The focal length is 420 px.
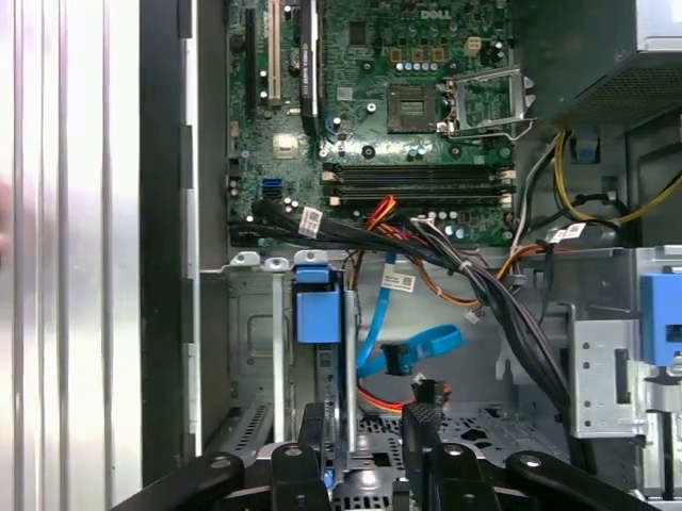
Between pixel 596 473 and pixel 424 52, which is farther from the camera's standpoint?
pixel 424 52

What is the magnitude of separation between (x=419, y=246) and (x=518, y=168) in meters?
0.140

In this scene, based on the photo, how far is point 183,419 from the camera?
204 millimetres

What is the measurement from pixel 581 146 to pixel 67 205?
463mm

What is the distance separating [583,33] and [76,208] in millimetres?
422

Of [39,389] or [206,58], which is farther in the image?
[39,389]

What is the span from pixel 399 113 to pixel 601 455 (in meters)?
0.285

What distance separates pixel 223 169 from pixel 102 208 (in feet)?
0.413

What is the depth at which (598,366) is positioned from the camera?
217 millimetres

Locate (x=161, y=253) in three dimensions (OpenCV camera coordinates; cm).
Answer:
(-8.5, -0.3, 20.2)

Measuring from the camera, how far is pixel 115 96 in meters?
0.380

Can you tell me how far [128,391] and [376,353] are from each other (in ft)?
0.735

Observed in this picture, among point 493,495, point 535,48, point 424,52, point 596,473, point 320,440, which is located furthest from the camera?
point 424,52

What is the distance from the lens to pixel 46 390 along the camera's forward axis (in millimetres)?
374

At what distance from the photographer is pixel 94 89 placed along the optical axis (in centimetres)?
37.9

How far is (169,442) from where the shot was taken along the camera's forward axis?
20.0cm

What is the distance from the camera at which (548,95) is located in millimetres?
318

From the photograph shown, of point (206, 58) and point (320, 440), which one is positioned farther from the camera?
point (206, 58)

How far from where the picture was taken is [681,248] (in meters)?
0.212

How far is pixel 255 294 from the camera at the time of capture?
0.373 m

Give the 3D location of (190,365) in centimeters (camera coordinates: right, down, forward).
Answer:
(-7.3, 5.2, 20.8)

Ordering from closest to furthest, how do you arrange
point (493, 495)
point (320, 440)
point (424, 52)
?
point (493, 495) < point (320, 440) < point (424, 52)

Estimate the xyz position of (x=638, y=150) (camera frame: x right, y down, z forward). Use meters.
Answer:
(0.261, -0.095, 0.364)
